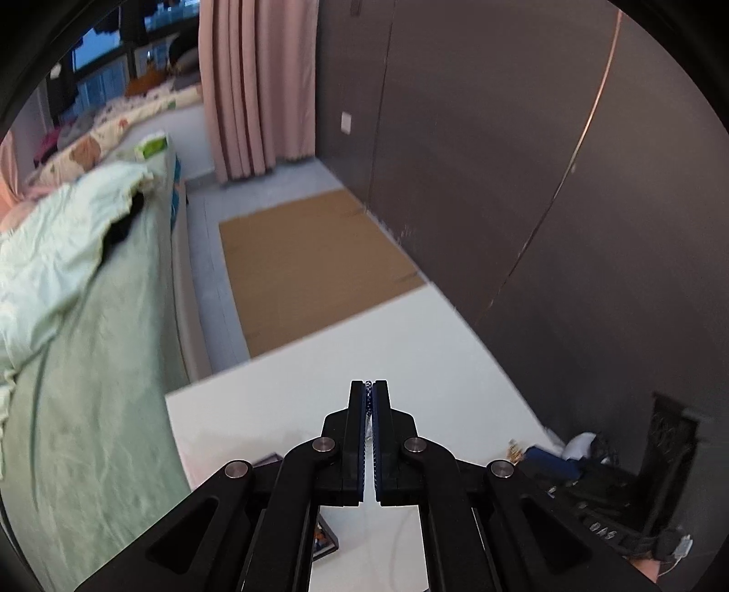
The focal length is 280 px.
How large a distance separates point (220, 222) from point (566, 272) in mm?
1423

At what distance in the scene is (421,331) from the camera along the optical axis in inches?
15.96

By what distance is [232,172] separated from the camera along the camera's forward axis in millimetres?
1319

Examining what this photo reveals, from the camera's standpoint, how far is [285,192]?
1369 millimetres

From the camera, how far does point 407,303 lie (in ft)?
1.416

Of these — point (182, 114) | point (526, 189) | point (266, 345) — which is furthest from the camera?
point (182, 114)

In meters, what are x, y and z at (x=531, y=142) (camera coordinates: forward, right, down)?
(0.466, 0.377, -0.399)

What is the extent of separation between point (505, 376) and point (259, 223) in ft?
3.993

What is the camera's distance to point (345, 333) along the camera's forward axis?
1.300 feet

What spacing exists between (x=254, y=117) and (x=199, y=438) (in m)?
1.492

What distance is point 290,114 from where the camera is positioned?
1.218 meters

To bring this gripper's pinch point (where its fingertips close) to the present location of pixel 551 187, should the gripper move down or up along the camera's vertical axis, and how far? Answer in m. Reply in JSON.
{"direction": "up", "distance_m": 0.326}

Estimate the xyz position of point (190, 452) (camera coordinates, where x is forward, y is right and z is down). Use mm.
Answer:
(276, -225, 173)

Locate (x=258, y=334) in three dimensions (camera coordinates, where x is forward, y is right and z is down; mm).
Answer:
(892, -365, 57)

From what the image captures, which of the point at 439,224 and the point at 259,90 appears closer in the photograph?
the point at 439,224

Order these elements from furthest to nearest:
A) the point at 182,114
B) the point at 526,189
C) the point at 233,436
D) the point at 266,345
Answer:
1. the point at 182,114
2. the point at 266,345
3. the point at 526,189
4. the point at 233,436

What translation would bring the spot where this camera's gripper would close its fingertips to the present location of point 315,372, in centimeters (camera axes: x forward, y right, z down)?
(23.0, -6.7, 3.8)

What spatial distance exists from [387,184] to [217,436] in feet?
3.510

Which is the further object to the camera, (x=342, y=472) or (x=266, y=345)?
(x=266, y=345)

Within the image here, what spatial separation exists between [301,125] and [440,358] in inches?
61.74

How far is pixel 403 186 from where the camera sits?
0.977m

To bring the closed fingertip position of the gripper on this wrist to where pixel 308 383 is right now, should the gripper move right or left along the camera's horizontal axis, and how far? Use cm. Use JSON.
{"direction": "left", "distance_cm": 7.5}

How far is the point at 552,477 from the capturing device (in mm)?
155

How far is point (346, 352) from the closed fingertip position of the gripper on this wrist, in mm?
251

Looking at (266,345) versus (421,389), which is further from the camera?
(266,345)

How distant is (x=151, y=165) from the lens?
712mm

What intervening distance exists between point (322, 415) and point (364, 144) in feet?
3.820
